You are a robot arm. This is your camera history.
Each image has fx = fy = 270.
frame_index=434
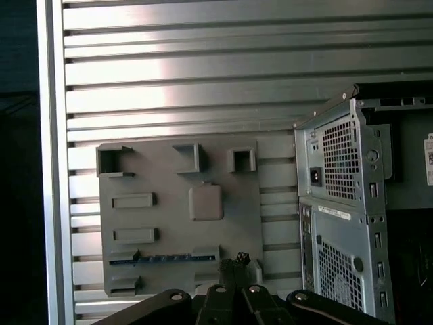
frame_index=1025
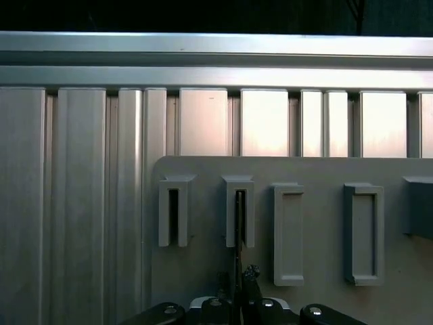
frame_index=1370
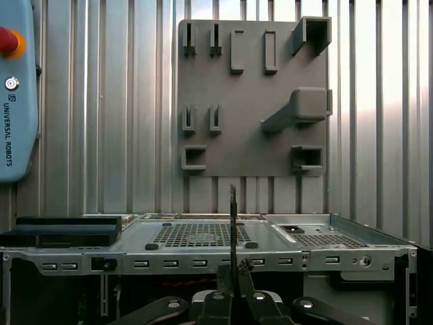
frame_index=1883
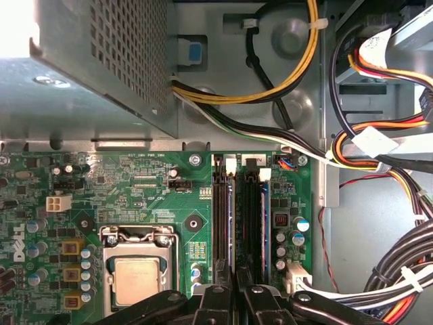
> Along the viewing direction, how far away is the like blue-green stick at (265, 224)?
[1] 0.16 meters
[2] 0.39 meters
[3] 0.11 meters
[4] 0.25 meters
1
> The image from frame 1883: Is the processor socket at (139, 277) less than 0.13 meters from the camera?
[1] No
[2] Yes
1
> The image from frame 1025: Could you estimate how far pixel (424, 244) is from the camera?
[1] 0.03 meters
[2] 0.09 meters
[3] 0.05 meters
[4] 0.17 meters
4
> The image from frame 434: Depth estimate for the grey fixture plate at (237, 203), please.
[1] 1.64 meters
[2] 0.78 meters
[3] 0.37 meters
3
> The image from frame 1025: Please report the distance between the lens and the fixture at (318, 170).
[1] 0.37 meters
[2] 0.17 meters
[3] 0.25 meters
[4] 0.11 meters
2
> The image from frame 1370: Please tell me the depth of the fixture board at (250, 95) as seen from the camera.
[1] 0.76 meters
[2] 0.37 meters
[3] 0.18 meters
2
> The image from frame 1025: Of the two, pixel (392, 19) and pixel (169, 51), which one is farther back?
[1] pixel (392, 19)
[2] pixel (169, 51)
1
